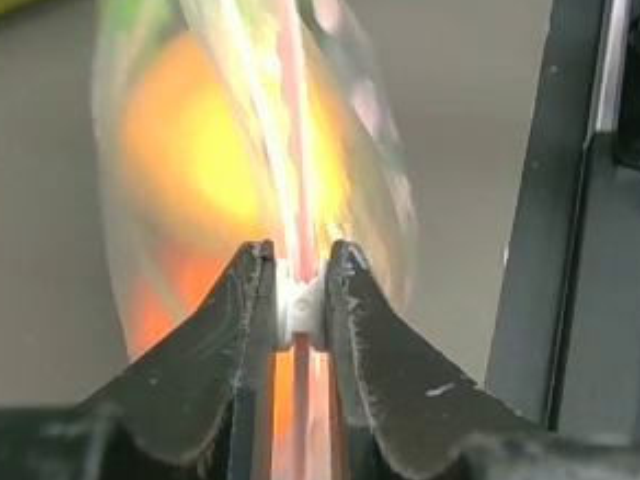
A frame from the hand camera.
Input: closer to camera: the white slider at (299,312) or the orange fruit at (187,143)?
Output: the white slider
